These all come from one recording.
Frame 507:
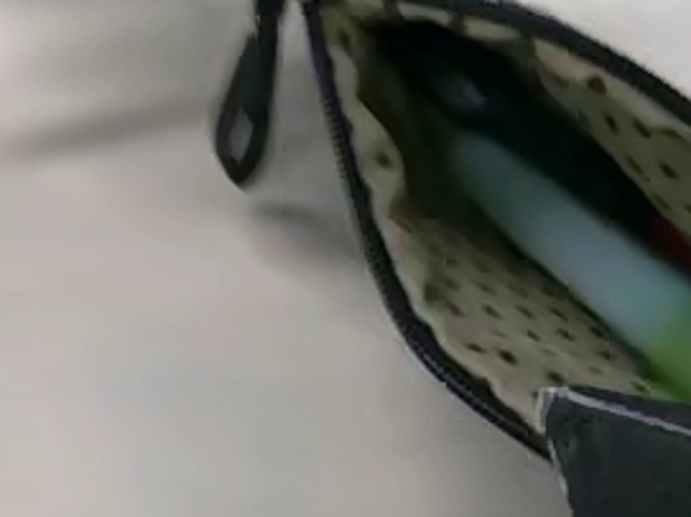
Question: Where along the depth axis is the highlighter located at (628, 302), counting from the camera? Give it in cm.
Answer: About 21.2 centimeters.

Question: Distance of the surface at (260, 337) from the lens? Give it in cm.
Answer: About 24.8 centimeters.

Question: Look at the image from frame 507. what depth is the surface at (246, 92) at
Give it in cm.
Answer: About 26.5 centimeters.

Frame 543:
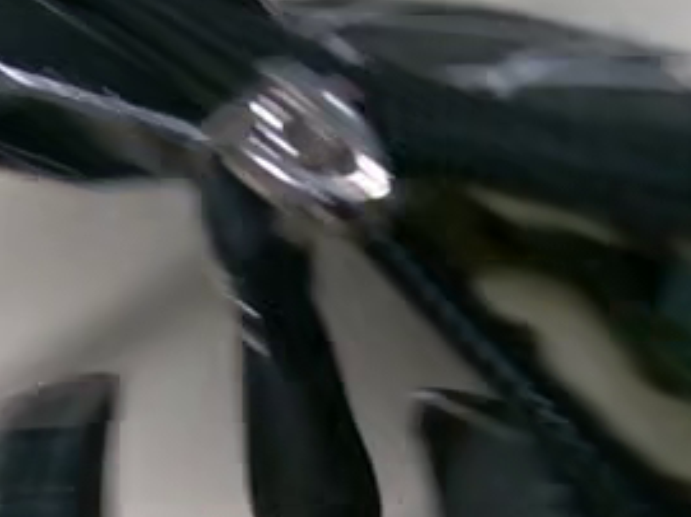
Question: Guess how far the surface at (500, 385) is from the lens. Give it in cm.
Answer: About 8.9 centimeters.

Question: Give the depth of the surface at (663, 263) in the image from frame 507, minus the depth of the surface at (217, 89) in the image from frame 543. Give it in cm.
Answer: 12.2 centimeters.

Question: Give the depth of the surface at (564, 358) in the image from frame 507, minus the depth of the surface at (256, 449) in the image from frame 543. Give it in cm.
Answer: 11.3 centimeters.

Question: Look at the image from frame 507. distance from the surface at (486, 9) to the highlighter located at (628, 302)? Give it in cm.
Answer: About 6.5 centimeters.

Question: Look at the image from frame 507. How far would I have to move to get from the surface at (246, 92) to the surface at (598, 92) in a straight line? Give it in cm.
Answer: About 9.8 centimeters.

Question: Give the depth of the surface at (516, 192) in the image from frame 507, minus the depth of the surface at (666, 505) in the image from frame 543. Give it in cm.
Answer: 14.9 centimeters.

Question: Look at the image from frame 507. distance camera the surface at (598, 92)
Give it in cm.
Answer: About 20.0 centimeters.

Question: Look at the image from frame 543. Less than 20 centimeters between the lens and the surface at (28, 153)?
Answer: Yes.

